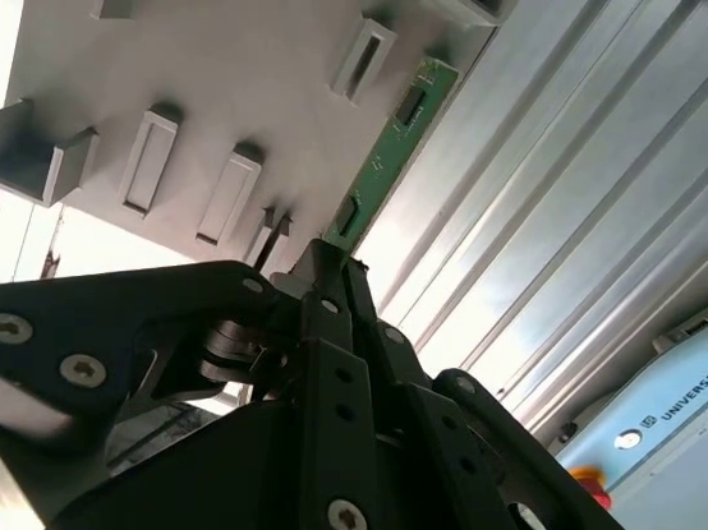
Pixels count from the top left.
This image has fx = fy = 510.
Input: the depth at the long narrow green ram stick located at 433,82? Answer in a sentence.
Output: That's 15.8 centimetres.
Input: Please tell me how long the long narrow green ram stick located at 433,82 is. Answer in a sentence.
Output: It's 6.6 centimetres long.
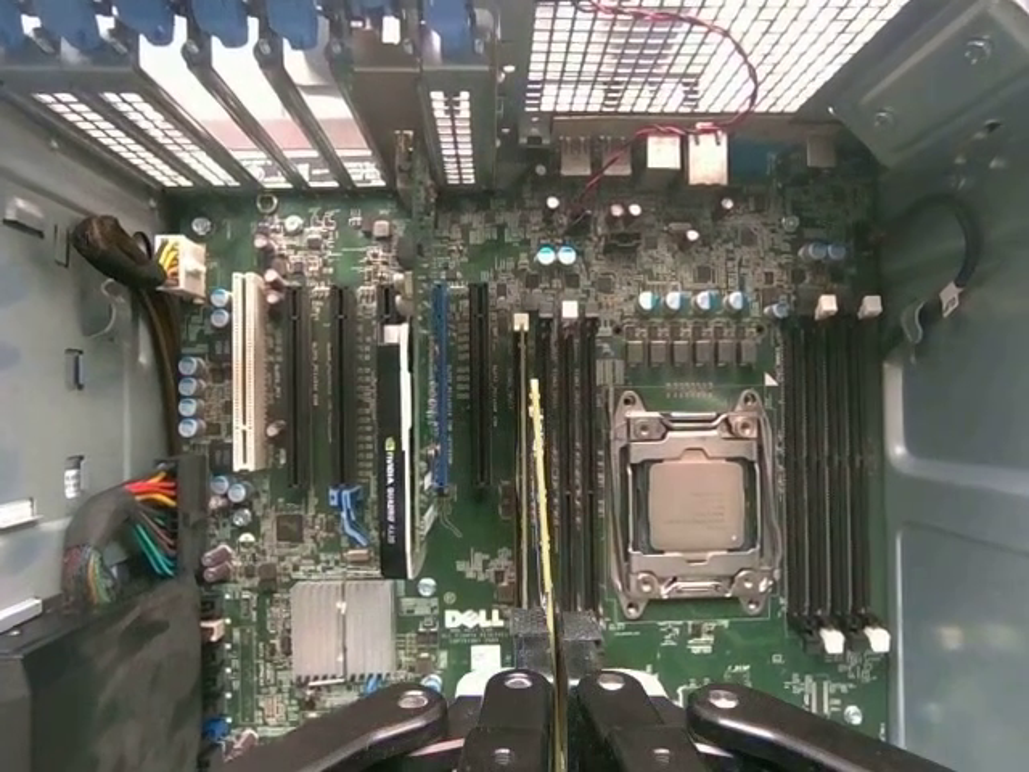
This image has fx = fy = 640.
Input: the depth at the square silver CPU socket located at 698,494? Answer in a sentence.
Output: That's 28.5 centimetres.
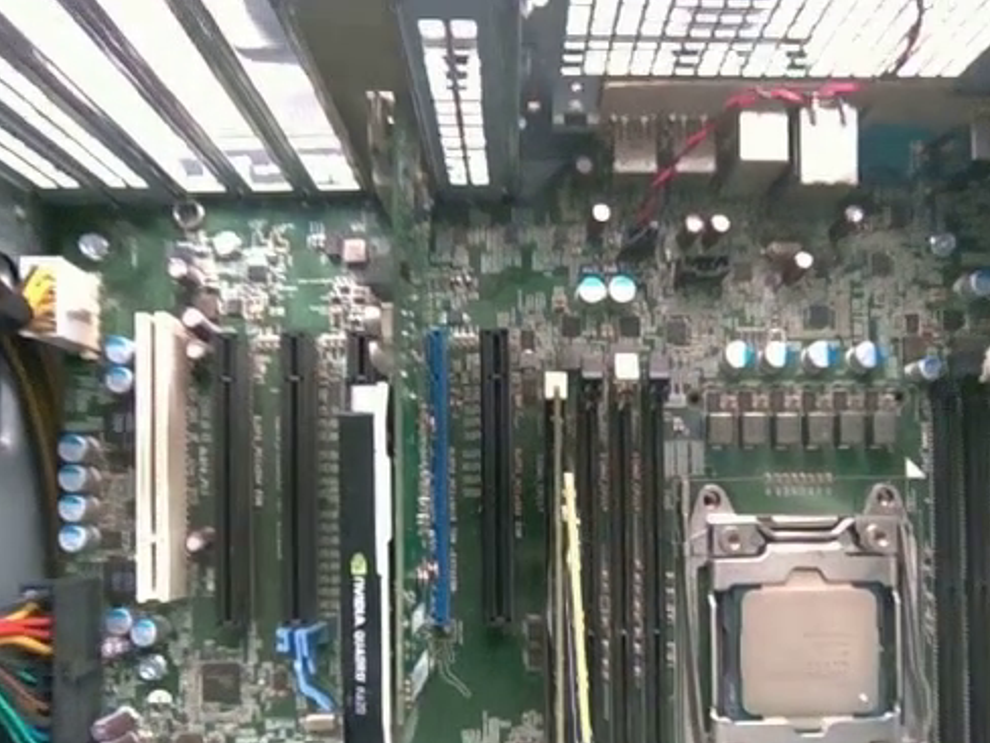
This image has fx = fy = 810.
Input: the depth at the square silver CPU socket located at 812,632? Answer in a sentence.
Output: That's 24.9 centimetres.
